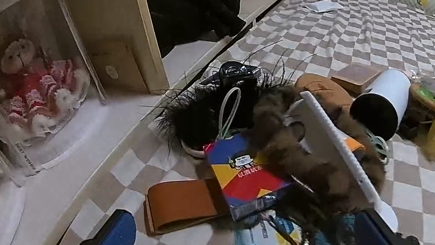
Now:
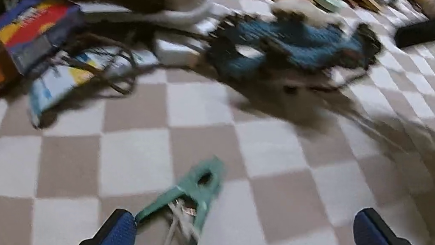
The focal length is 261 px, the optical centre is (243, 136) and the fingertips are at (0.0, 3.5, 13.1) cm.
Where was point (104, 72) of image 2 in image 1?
out of view
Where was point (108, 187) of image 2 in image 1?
out of view
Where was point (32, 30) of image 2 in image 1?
[250, 189]
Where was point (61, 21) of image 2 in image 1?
[277, 191]
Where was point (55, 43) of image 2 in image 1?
[268, 205]
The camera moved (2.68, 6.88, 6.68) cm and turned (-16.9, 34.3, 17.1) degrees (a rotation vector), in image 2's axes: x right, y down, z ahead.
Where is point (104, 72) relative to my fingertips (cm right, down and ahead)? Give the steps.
Same point in image 1: out of view, so can't triangulate
Estimated depth ≈ 14.4 cm
Right of the camera ≈ -8.7 cm
Down from the camera ≈ -4.1 cm
Offset = (right, down, depth) − fingertips = (-8.7, -4.1, 14.4) − (0.0, 3.5, 13.1) = (-8.7, -7.6, 1.3) cm
Would the fingertips close on that exact spot? no
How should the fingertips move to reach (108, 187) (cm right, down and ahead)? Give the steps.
Same point in image 1: out of view, so can't triangulate
Estimated depth ≈ 11.8 cm
Right of the camera ≈ -6.8 cm
Down from the camera ≈ 2.5 cm
Offset = (right, down, depth) − fingertips = (-6.8, 2.5, 11.8) − (0.0, 3.5, 13.1) = (-6.8, -1.0, -1.3) cm
Would the fingertips close on that exact spot? no
